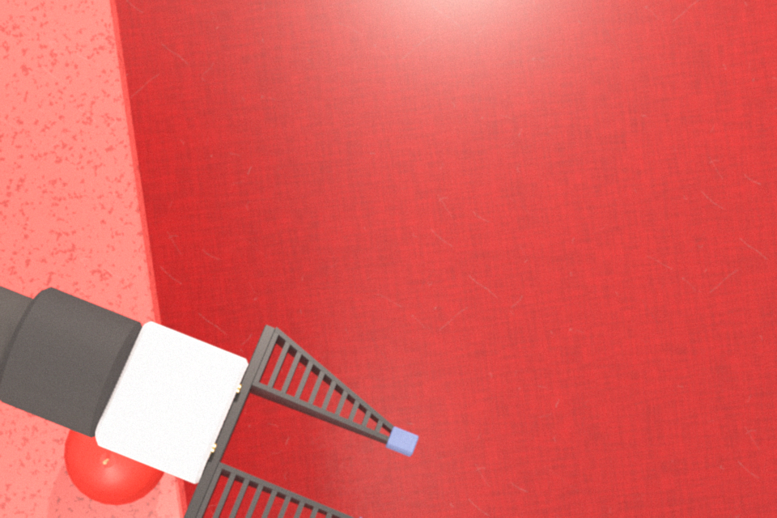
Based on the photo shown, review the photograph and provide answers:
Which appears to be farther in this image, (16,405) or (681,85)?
(681,85)

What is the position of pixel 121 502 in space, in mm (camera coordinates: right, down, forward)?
(-196, 179, 1071)

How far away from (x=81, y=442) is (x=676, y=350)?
0.959 meters

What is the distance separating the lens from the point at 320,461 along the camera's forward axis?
182.2cm

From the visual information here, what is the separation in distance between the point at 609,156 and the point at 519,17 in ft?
0.678

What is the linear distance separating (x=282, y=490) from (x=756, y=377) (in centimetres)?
118.6

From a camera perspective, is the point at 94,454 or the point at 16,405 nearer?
the point at 16,405

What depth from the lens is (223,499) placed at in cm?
74.4

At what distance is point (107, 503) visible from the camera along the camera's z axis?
107.1 centimetres

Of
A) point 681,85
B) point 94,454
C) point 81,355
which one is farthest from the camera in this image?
point 681,85

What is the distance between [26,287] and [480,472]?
2.758ft

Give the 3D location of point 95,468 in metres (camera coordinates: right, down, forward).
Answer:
(-0.211, 0.151, 1.052)

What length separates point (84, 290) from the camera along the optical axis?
1120mm

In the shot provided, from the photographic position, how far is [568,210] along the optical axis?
181.6cm

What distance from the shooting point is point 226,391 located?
0.756m

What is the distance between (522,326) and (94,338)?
3.693ft

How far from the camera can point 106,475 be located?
41.44 inches

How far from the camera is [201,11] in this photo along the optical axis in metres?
1.812

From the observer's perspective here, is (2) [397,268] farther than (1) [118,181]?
Yes

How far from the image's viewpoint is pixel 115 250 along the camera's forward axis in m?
1.120

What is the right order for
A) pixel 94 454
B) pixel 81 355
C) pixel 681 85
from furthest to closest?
pixel 681 85, pixel 94 454, pixel 81 355

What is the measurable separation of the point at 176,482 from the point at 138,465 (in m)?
0.073

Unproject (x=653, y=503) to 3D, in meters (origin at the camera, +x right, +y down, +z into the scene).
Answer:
(0.331, 0.306, 1.822)
